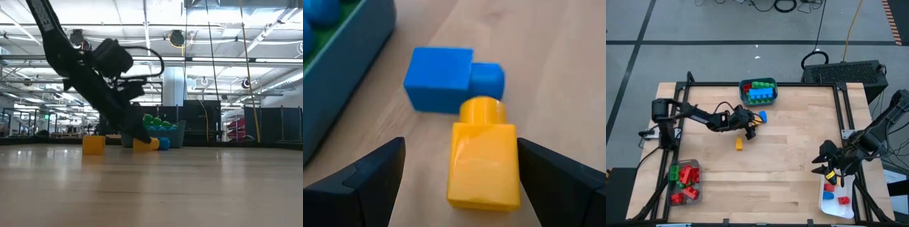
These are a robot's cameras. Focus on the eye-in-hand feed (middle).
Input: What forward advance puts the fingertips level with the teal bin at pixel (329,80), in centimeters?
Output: about 3.0cm
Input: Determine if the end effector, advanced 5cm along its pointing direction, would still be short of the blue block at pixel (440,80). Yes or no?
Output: no
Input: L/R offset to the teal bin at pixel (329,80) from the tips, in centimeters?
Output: 7.8cm to the left
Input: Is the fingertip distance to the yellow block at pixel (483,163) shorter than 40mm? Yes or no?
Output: yes
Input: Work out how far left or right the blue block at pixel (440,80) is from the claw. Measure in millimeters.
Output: 10mm to the left
